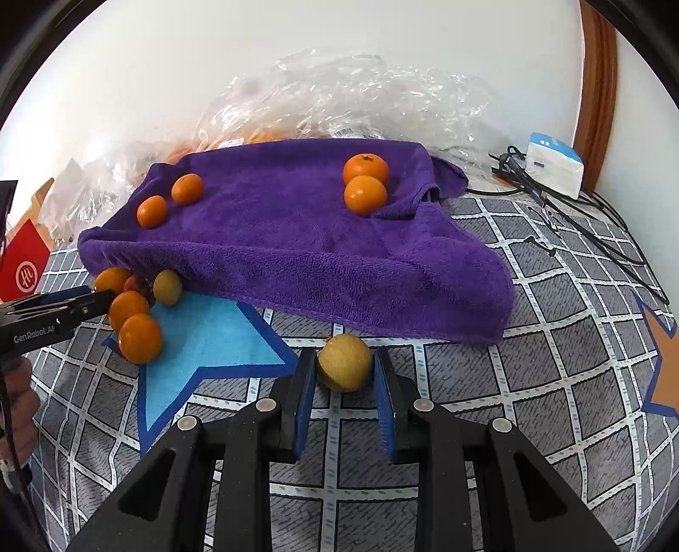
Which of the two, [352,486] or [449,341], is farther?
[449,341]

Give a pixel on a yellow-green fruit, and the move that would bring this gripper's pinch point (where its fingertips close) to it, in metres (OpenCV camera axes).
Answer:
[345,362], offset (-0.001, -0.006, -0.022)

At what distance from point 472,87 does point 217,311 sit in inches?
15.32

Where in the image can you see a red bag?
(23,268)

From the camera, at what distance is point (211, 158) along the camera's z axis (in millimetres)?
296

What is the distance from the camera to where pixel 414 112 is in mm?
295

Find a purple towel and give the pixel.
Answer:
(297, 246)

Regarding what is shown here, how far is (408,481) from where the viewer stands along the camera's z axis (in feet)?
0.284

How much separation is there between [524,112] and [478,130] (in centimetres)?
15.7

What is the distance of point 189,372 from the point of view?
0.127 m

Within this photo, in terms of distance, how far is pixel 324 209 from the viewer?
0.214 meters

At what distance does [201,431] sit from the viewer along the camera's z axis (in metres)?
0.061

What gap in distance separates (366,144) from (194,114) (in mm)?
374

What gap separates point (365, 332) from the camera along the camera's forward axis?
0.139 metres

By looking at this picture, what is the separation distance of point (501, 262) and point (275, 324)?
0.130m

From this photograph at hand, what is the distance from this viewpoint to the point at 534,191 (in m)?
0.235

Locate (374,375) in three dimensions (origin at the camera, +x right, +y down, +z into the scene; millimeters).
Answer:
(13, 37, 107)

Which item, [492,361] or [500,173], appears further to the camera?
[500,173]

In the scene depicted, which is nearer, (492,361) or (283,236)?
(492,361)

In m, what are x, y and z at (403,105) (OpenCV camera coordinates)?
(0.082, -0.253, 0.289)
